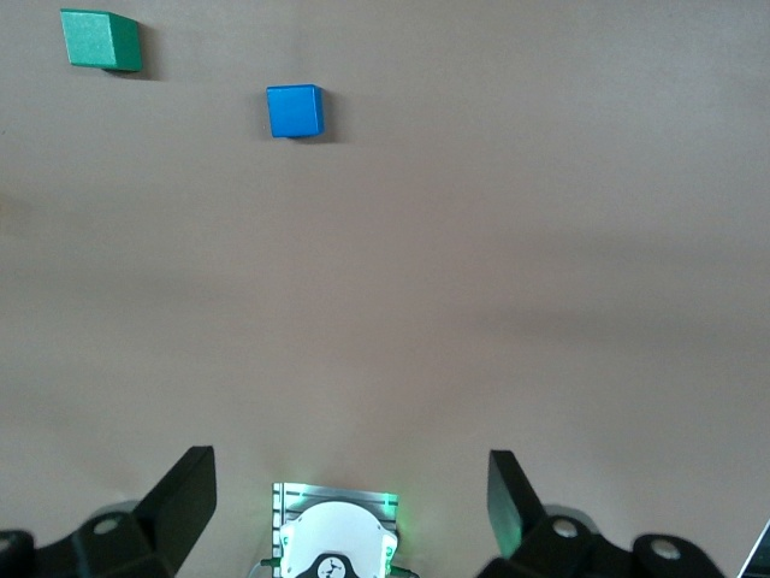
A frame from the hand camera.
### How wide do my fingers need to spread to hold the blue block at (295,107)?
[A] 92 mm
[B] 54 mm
[B]

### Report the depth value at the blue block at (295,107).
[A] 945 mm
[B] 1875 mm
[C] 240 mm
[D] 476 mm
[D]

